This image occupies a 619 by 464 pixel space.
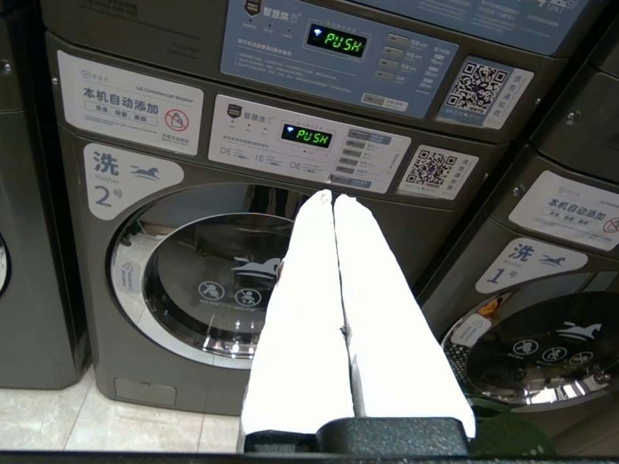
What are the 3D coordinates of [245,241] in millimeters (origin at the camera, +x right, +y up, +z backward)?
(-116, -17, -759)

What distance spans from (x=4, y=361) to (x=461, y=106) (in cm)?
114.5

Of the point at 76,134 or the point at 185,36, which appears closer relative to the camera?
the point at 185,36

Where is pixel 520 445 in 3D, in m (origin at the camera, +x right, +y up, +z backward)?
(0.559, -0.568, -1.133)

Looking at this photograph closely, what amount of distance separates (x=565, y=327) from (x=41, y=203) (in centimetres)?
105.8

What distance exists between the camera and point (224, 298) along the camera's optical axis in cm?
86.0

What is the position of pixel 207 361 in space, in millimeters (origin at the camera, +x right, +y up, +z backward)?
(-240, -304, -979)

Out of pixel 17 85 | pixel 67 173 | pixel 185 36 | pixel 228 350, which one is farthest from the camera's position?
pixel 228 350

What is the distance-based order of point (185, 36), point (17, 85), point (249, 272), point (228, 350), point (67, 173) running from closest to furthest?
point (185, 36)
point (17, 85)
point (67, 173)
point (249, 272)
point (228, 350)

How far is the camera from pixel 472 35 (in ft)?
1.709

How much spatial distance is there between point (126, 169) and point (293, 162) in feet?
0.825

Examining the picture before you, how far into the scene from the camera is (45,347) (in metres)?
0.975

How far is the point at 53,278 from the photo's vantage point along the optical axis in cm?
84.7

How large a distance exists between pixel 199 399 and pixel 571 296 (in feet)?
2.993

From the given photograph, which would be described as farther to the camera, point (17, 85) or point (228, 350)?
point (228, 350)

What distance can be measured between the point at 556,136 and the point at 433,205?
19.9 centimetres

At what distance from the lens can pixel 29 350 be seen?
38.52 inches

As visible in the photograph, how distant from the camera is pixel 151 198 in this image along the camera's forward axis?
26.32 inches

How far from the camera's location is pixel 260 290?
0.849 metres

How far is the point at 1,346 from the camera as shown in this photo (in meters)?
0.955

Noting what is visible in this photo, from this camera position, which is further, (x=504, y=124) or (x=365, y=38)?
(x=504, y=124)

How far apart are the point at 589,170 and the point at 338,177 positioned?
1.222 feet

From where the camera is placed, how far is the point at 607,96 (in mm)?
580
